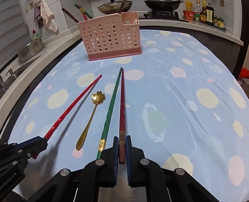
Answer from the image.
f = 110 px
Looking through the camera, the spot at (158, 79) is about twenty-four centimetres away.
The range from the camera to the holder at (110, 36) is thirty centimetres.
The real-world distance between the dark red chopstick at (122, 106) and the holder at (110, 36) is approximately twenty-three centimetres.
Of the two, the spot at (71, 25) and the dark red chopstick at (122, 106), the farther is the spot at (71, 25).
